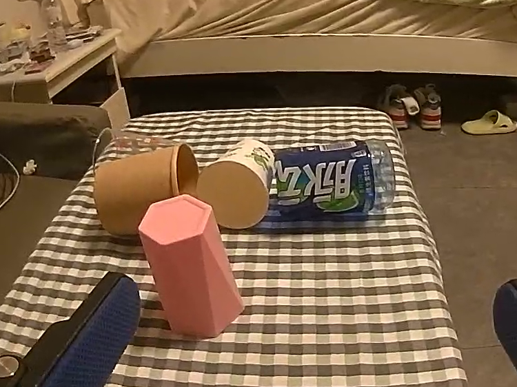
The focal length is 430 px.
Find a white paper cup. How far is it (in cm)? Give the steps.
Position in the image: (233, 185)
Opposite edges: (221, 157), (265, 213)
Size in the image = √((265 - 221)² + (213 - 157)²) = 71 px
True size ≈ 6.6 cm
Depth = focal length × true size / size in the image = 430 × 6.6 / 71 = 40.0 cm
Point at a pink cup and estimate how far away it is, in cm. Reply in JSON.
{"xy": [194, 281], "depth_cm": 27.2}
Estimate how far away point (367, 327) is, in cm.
30.4
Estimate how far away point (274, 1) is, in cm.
143.0
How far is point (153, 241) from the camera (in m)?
0.256
